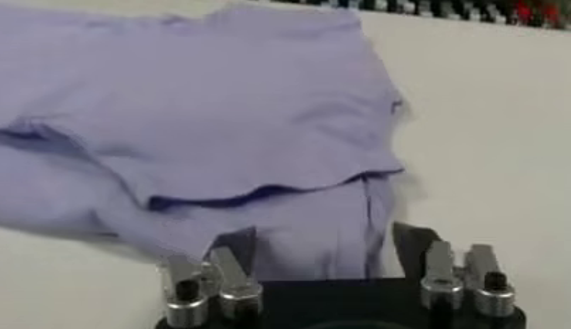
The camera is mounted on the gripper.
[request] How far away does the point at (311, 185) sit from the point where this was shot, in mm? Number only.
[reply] 283
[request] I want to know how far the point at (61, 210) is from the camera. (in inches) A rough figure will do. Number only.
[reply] 11
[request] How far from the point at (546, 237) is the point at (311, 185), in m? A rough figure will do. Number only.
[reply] 0.14
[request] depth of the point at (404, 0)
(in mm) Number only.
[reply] 1391
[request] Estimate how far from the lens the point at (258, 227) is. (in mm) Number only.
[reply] 256
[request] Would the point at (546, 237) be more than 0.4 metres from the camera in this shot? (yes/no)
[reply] no
